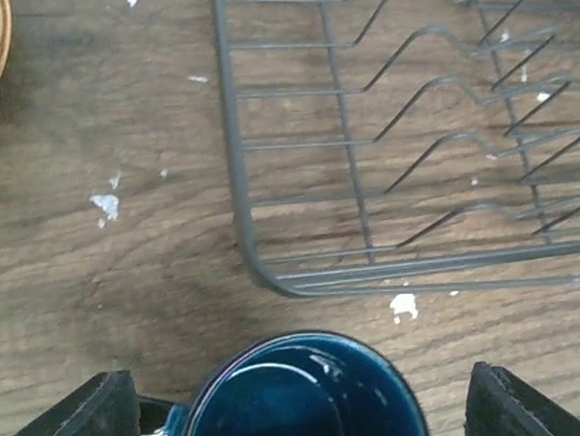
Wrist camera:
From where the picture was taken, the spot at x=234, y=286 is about 28.3 centimetres away.
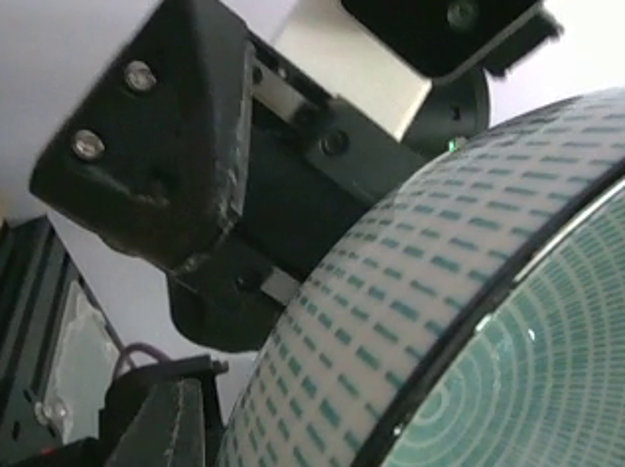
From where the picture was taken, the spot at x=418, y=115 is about 29.5 centimetres away.
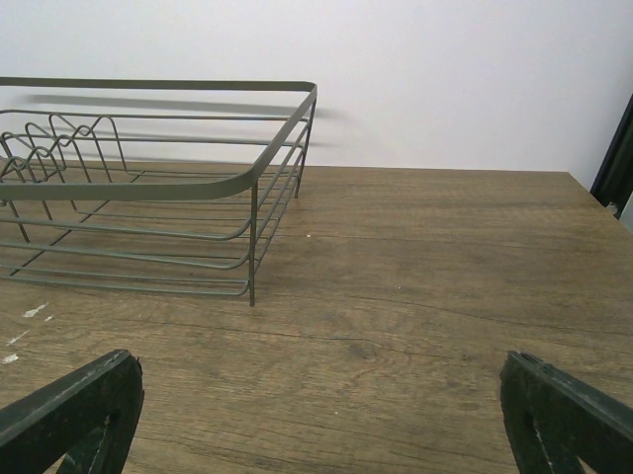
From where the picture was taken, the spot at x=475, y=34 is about 40.1 centimetres away.
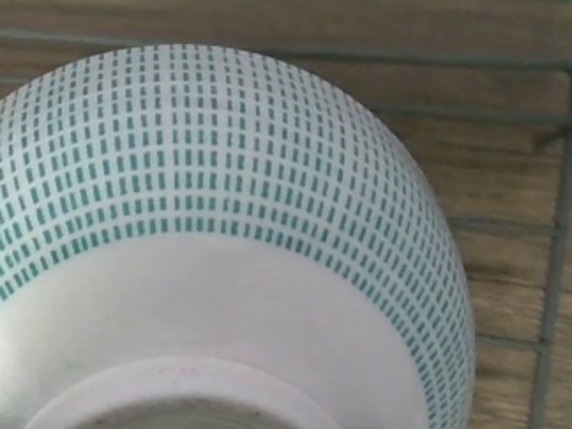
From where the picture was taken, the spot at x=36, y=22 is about 23.6 centimetres away.
